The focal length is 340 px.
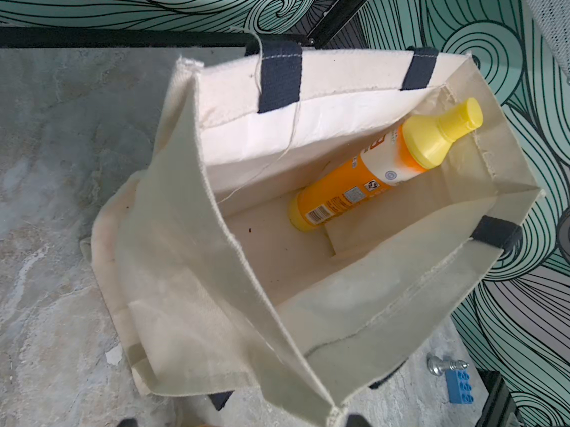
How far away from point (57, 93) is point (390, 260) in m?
0.361

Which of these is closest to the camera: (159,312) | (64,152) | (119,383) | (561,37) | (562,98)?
(159,312)

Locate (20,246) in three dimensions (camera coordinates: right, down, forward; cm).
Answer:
(-23.3, 2.7, 26.8)

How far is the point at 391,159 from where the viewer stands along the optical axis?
368 millimetres

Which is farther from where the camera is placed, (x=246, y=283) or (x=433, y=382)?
(x=433, y=382)

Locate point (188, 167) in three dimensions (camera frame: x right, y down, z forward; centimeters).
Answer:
(-3.8, -1.6, 12.8)

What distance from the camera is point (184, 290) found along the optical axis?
18.2 cm

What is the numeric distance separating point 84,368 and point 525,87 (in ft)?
2.283

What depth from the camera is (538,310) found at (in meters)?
0.647

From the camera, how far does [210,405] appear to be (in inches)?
12.80

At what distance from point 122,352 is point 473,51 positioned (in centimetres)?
66.5

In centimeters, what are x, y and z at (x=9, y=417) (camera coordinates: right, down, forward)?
(-21.2, 14.7, 22.5)

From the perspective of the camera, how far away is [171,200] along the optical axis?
14.5cm

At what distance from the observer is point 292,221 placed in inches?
19.29

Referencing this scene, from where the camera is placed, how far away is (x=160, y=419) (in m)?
0.291

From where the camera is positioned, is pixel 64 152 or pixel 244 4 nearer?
pixel 64 152

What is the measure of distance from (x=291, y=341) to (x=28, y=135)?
13.02 inches

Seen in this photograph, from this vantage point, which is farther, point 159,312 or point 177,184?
point 159,312

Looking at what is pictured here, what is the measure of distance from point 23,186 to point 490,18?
2.237 feet

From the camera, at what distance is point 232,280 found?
0.136m

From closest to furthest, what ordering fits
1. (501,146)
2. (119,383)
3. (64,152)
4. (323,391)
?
1. (323,391)
2. (119,383)
3. (64,152)
4. (501,146)

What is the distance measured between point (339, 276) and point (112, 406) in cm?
22.5

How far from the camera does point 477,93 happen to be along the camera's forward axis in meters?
0.356
